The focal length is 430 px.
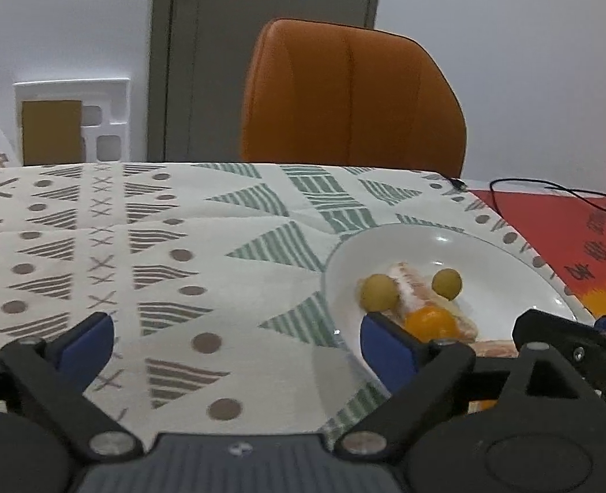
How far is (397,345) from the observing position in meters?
0.121

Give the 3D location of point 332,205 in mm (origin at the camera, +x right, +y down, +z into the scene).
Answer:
(29, -40, 423)

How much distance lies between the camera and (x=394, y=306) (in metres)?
0.298

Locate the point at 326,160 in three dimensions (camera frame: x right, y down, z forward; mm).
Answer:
(44, -153, 758)

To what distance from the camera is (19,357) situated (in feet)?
0.254

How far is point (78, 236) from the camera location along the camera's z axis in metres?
0.315

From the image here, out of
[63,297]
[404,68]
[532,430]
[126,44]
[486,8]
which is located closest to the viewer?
[532,430]

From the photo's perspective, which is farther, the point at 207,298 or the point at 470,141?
the point at 470,141

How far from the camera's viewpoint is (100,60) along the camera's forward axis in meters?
1.328

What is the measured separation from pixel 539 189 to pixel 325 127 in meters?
0.389

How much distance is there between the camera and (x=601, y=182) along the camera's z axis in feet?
2.561

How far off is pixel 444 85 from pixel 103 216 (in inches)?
27.57

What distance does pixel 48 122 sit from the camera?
133.3cm

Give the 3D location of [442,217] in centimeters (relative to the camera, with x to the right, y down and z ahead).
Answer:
(15.4, -3.0, 45.5)

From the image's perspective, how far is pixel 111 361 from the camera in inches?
8.64

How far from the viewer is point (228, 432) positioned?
0.210 m

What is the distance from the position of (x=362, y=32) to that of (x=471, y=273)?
0.608 m

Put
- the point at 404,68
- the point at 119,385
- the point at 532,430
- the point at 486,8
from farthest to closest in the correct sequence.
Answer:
1. the point at 486,8
2. the point at 404,68
3. the point at 119,385
4. the point at 532,430

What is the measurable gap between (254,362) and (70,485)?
20.6 cm

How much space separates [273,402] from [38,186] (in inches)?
12.42

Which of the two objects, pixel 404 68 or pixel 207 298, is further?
pixel 404 68

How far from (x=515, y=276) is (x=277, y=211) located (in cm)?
22.3

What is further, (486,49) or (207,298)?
(486,49)
